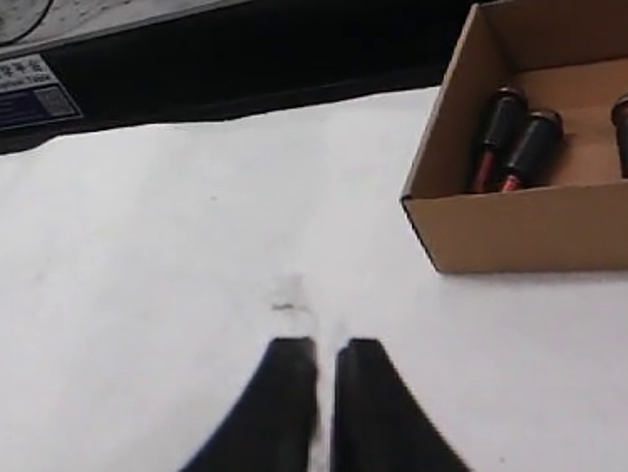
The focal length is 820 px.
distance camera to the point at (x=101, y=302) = 53.6 cm
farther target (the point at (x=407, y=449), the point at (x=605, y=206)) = the point at (x=605, y=206)
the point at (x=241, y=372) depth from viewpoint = 43.0 cm
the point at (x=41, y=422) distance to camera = 47.2 cm
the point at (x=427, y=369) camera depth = 37.8 cm
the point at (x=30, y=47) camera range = 74.8 cm
